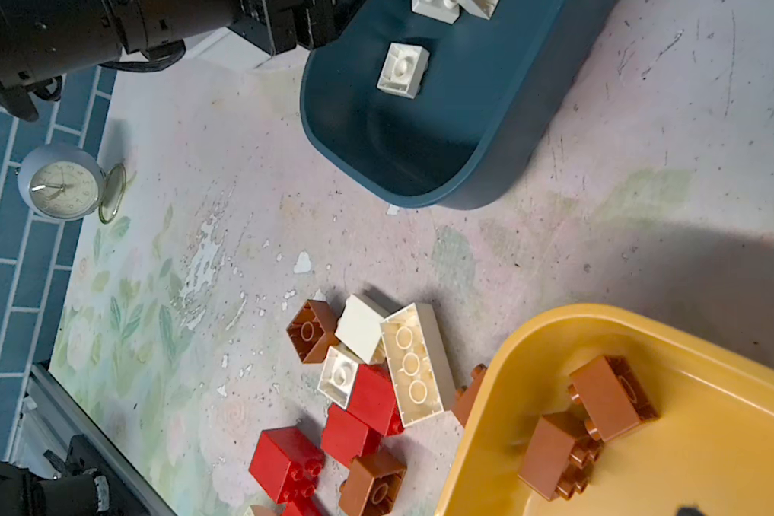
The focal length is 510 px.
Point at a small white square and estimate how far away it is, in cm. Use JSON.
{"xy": [403, 68], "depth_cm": 36.5}
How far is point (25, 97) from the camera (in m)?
0.199
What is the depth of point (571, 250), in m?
0.285
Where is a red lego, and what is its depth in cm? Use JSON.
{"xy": [286, 464], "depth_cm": 35.8}
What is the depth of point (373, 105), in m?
0.382
